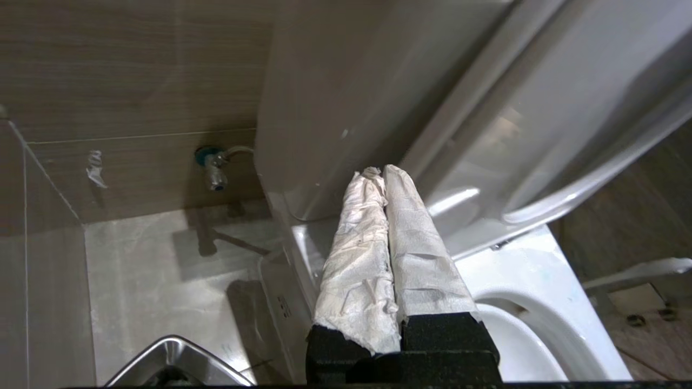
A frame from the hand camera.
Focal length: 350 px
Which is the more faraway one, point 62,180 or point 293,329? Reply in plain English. Given point 62,180 and point 293,329, the farther one from the lens is point 293,329.
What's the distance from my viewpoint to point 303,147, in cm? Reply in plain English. Point 303,147 has a depth from the camera of 32.2 cm.
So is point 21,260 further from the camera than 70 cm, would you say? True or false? False.
